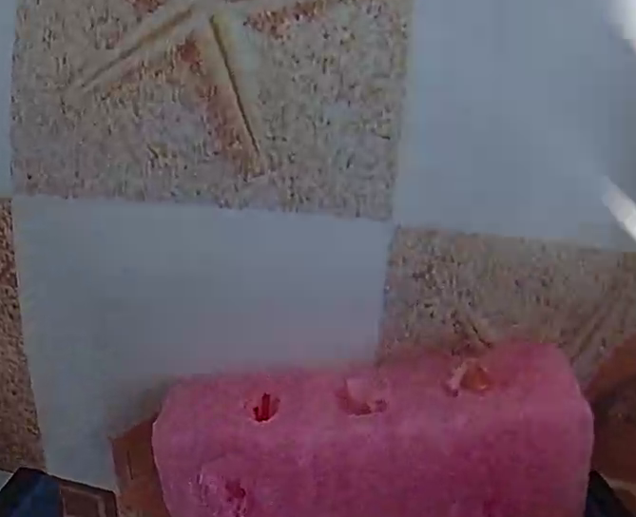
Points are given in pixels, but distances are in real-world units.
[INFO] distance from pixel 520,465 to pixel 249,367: 49 mm
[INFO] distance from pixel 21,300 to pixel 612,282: 108 mm
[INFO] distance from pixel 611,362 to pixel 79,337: 100 mm
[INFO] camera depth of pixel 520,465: 83 mm
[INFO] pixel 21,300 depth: 100 mm
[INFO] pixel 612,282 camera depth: 94 mm
